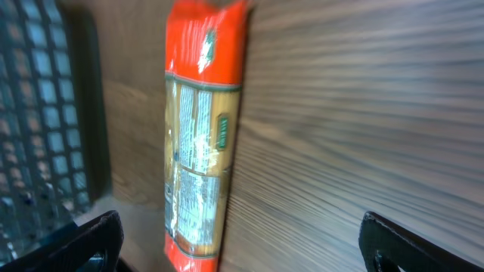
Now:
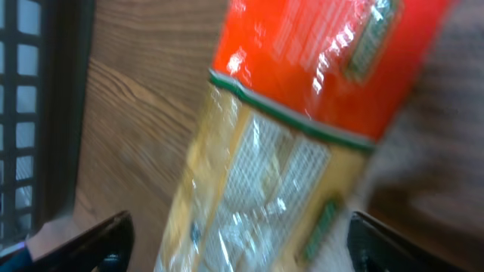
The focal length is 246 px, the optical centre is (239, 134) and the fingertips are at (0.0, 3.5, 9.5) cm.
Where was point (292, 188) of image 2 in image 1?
[204, 115]
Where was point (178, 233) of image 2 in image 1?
[169, 159]
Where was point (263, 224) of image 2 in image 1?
[198, 135]
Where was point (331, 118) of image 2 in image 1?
[208, 79]
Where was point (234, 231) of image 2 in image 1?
[188, 143]
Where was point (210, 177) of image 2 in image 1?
[174, 123]
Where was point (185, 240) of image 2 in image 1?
[172, 161]
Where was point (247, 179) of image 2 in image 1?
[186, 116]
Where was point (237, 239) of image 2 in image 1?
[191, 147]
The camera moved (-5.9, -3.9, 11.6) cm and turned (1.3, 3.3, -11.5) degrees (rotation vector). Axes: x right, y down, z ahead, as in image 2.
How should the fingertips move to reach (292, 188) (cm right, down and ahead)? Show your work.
In image 1: (204, 115)
Lens distortion: small
With the camera's turn undone = (204, 115) rotated by (-1.3, -3.3, 11.5) degrees = (194, 112)
Disparity in x = 194 − 292 = -98 px
Pixels from centre = 194 − 239 = -45 px
Depth = (focal length × move right − pixels from centre × move ahead) / disparity = (246 × (-5.9) − (-45) × 11.6) / (-98) = (-1451.4 − (-522)) / (-98) = -929.4 / (-98) = 9.5 cm
Right of the camera = (x − centre x) × depth / focal length = (292 − 239) × 9.5 / 246 = 2.0 cm
Down from the camera = (y − centre y) × depth / focal length = (188 − 134) × 9.5 / 246 = 2.1 cm
From the fingertips = (right, down, depth) − fingertips = (2.0, 2.1, 9.5) − (0.0, 3.5, 9.5) = (2.0, -1.4, 0.0) cm
Is that point where the fingertips would close? maybe
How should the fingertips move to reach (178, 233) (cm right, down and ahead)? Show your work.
In image 1: (169, 159)
Lens distortion: small
With the camera's turn undone = (169, 159) rotated by (-1.3, -3.3, 11.5) degrees = (149, 149)
Disparity in y = 149 − 233 = -84 px
Pixels from centre = 149 − 134 = 15 px
Depth = (focal length × move down − pixels from centre × move ahead) / disparity = (246 × (-3.9) − 15 × 11.6) / (-84) = (-959.4 − 174) / (-84) = -1133.4 / (-84) = 13.5 cm
Right of the camera = (x − centre x) × depth / focal length = (178 − 239) × 13.5 / 246 = -3.3 cm
Down from the camera = (y − centre y) × depth / focal length = (233 − 134) × 13.5 / 246 = 5.4 cm
From the fingertips = (right, down, depth) − fingertips = (-3.3, 5.4, 13.5) − (0.0, 3.5, 9.5) = (-3.3, 1.9, 4.0) cm
Is that point where the fingertips would close? no
